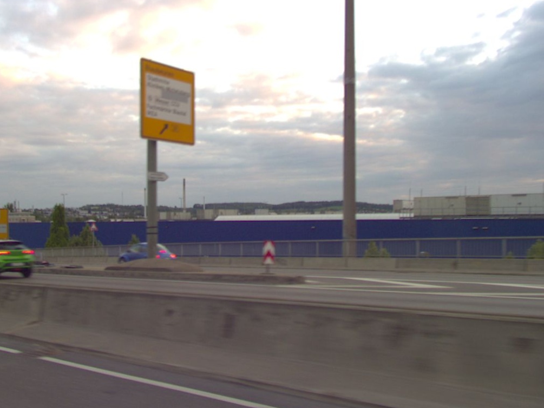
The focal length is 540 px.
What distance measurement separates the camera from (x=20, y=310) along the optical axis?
924 centimetres

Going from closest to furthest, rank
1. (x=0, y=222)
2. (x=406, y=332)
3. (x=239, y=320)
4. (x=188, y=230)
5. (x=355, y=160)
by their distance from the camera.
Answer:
(x=406, y=332)
(x=239, y=320)
(x=355, y=160)
(x=0, y=222)
(x=188, y=230)

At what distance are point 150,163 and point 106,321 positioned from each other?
13.9 meters

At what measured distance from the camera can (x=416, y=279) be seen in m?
21.5

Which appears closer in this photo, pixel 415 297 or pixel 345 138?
pixel 415 297

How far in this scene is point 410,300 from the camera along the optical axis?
42.9ft

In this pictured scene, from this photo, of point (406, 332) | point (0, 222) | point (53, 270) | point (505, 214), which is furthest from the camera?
point (505, 214)

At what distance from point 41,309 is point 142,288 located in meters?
8.94

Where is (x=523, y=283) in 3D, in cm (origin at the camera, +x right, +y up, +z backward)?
(803, -255, -1863)

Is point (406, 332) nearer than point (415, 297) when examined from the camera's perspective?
Yes

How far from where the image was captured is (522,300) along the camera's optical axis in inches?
505

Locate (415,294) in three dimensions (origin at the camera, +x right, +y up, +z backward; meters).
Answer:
(3.72, -2.33, -14.72)

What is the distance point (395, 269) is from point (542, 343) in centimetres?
2008

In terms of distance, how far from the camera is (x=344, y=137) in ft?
105

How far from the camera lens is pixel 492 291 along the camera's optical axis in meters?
15.7

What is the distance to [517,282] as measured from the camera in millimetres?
19546

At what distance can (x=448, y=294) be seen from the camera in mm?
14775

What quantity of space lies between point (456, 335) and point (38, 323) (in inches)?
267

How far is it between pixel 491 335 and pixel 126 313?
484cm

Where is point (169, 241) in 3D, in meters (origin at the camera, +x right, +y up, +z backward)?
(-14.96, -5.19, -77.48)

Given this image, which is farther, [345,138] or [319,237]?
[319,237]

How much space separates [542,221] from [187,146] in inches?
2119

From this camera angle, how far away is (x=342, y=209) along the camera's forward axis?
31.9 metres
